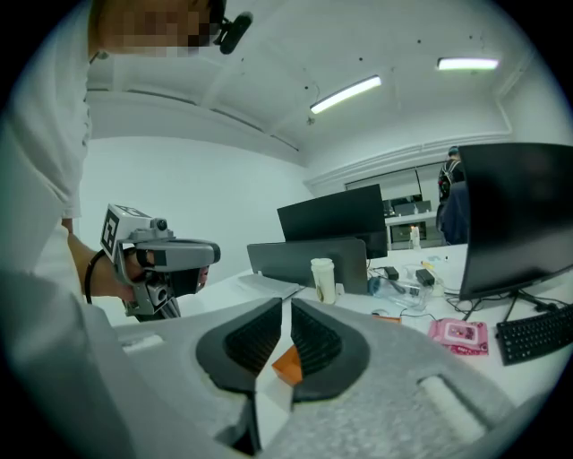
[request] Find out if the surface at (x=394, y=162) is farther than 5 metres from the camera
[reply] No
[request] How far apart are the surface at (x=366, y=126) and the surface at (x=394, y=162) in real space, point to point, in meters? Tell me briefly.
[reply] Straight line: 1.09 metres.
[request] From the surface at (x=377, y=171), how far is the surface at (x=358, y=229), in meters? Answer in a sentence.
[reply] I get 3.15 metres.
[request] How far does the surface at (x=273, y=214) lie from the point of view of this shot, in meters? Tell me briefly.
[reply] Approximately 2.45 metres.
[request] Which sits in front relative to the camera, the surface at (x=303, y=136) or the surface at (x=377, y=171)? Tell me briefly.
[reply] Should be the surface at (x=377, y=171).
